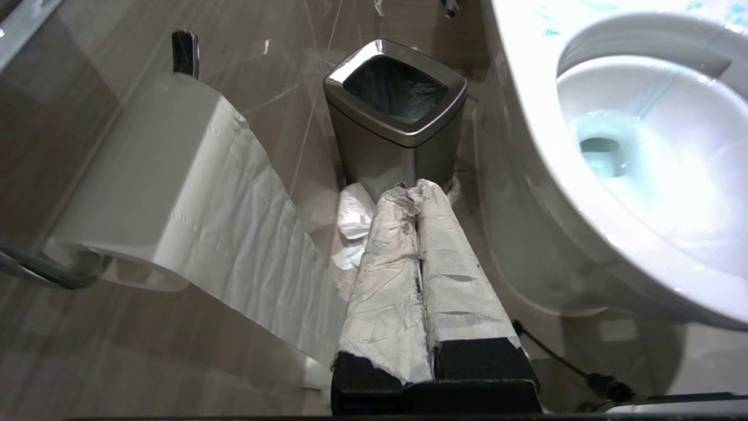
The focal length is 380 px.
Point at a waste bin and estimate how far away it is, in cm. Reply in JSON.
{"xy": [395, 92], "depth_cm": 74.7}
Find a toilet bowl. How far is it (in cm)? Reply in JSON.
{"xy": [611, 123], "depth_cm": 62.3}
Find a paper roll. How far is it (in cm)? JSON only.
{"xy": [180, 208], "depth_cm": 17.3}
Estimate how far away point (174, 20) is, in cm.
29.8
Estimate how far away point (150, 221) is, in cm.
16.4
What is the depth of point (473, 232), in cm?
85.2
